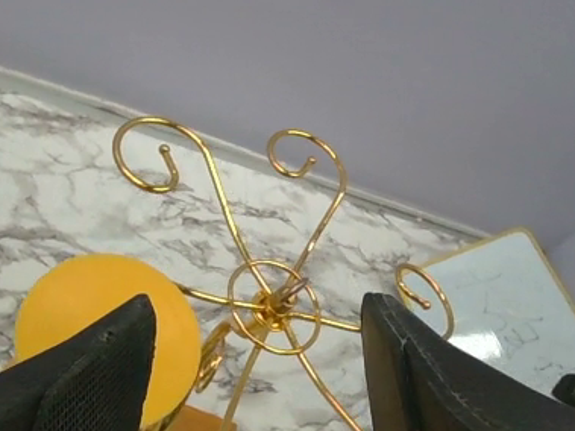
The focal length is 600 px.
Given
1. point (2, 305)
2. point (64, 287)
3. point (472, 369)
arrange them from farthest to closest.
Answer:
point (2, 305) → point (64, 287) → point (472, 369)

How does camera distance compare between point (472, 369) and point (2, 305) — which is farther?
point (2, 305)

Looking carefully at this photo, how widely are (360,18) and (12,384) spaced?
693 millimetres

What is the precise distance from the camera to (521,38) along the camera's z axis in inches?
29.40

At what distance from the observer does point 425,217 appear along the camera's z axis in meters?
0.996

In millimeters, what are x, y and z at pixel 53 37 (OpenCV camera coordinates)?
(-281, -214, 718)

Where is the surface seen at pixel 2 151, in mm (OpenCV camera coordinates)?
(-321, -72, 667)

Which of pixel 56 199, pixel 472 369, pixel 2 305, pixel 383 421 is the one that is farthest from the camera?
pixel 56 199

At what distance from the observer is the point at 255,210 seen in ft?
2.655

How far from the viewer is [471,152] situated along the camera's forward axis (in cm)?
90.8

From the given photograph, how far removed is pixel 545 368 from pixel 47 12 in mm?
754

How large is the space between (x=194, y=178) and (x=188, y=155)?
1.54 inches

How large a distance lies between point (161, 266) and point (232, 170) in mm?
204

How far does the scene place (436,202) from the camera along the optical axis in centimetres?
100.4

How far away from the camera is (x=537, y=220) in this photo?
1.059 m

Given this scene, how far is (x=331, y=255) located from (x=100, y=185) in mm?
323

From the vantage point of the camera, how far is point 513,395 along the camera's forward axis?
0.269 ft

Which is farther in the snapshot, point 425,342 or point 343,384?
point 343,384

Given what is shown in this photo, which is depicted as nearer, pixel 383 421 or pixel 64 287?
pixel 383 421

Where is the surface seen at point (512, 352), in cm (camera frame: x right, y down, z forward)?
(29.6, 18.1, 77.5)

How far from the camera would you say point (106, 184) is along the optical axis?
28.04 inches

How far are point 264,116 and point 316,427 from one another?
0.418m

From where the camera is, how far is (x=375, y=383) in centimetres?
13.1
